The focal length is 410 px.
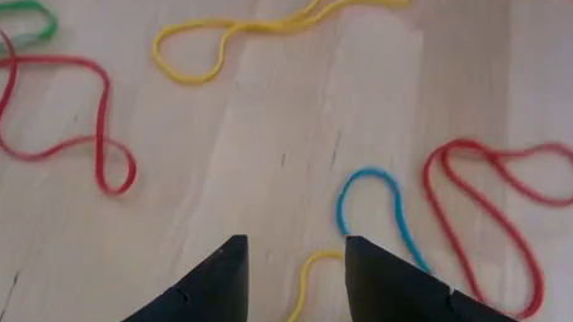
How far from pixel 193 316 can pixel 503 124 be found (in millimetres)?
206

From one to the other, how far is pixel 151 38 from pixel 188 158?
7.6 cm

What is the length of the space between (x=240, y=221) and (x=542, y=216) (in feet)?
0.465

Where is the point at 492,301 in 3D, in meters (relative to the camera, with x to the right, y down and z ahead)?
(0.089, 0.061, 0.181)

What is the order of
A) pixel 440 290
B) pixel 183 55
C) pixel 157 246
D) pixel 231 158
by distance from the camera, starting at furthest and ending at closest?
pixel 183 55
pixel 231 158
pixel 157 246
pixel 440 290

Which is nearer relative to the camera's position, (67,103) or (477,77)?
(67,103)

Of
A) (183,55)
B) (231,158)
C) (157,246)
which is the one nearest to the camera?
(157,246)

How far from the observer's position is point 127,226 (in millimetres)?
176

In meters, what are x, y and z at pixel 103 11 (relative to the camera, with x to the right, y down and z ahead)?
(-0.103, -0.084, 0.223)

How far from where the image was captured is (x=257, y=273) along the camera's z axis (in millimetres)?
174

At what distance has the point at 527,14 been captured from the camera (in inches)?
9.91

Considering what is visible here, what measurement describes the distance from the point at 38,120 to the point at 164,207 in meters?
0.080

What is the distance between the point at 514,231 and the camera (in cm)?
19.4

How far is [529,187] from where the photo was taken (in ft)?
0.676

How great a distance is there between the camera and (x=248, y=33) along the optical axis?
0.745ft

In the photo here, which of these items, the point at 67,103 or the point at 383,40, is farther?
the point at 383,40

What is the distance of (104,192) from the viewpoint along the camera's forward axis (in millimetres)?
181

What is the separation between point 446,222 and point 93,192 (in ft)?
0.539

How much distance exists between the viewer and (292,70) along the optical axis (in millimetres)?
220

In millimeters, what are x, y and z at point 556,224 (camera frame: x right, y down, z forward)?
(125, 30, 200)

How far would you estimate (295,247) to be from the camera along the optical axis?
7.13 inches

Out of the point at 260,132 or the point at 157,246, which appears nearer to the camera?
the point at 157,246

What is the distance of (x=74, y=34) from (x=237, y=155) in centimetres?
11.6
